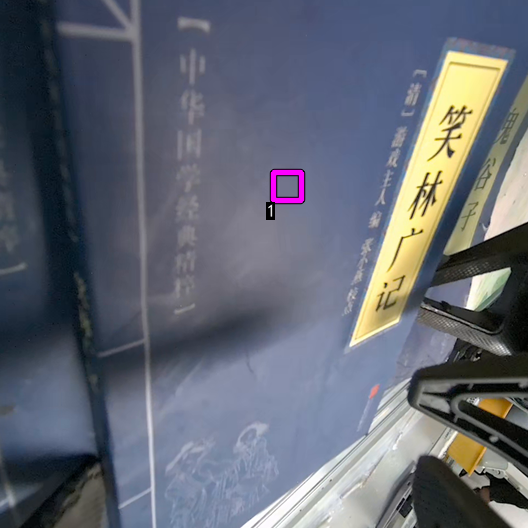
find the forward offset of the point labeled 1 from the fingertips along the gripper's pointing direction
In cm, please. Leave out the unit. 1.6
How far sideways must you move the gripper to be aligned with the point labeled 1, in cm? right: 0.7
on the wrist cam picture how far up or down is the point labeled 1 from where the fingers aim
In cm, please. up: 6.5
